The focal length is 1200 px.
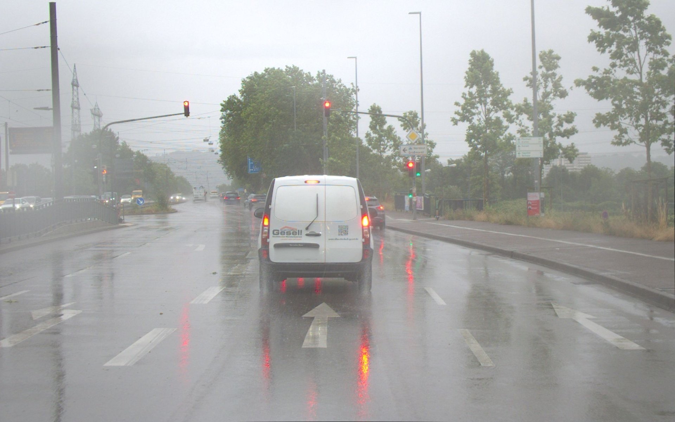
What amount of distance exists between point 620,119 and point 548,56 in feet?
48.8

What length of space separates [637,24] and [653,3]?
74 cm

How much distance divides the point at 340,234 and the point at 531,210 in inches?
1206

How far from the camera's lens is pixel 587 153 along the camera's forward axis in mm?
49016

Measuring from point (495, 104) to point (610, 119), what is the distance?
80.8 ft

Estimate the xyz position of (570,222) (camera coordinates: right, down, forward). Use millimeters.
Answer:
(7906, 516, 40579)

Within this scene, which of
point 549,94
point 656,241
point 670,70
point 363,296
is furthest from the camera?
point 549,94

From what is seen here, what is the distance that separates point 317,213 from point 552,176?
32.4m

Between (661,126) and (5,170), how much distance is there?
18440mm

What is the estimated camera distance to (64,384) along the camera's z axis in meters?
9.25

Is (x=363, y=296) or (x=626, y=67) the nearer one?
(x=363, y=296)

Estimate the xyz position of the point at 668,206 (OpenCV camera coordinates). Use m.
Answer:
(9.86, 0.01, 35.64)

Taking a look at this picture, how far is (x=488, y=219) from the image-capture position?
2141 inches

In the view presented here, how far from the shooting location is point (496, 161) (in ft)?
197

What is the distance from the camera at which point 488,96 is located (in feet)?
197

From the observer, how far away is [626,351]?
11.5 metres

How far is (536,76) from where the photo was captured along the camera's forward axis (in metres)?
49.2

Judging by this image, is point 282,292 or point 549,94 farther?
point 549,94

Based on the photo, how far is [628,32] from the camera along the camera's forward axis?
35.8m

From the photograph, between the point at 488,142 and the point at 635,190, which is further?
the point at 488,142

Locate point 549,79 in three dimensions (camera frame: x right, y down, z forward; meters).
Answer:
(8.82, -5.20, 49.62)

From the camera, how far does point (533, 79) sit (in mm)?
49232

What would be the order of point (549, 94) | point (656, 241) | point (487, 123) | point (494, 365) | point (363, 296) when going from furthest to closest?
point (487, 123) > point (549, 94) > point (656, 241) > point (363, 296) > point (494, 365)
